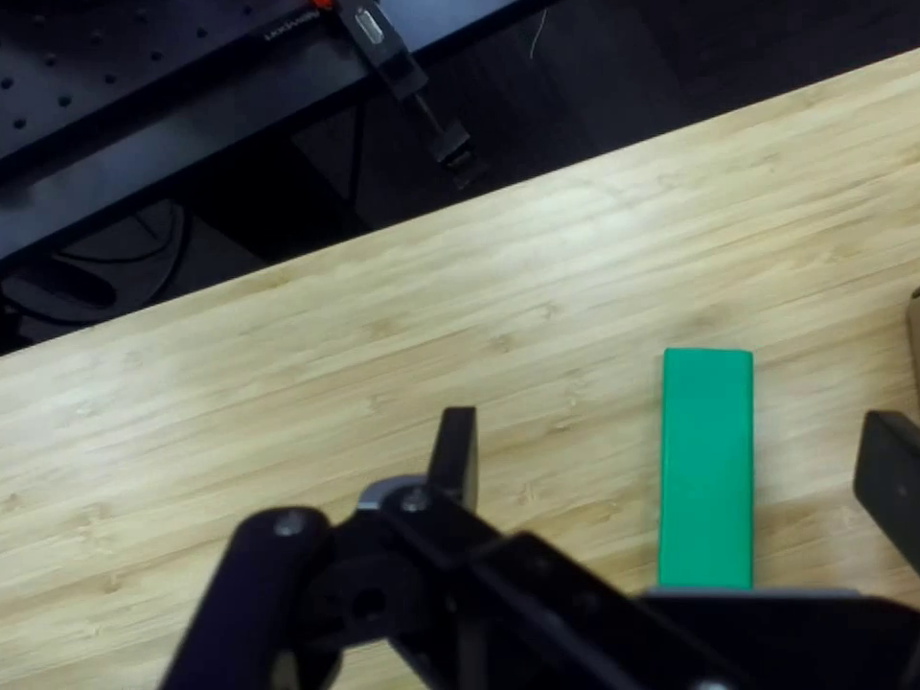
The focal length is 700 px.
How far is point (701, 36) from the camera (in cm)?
115.5
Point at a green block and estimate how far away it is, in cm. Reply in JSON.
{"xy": [705, 557], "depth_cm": 22.6}
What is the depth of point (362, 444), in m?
0.260
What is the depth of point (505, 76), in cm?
116.9
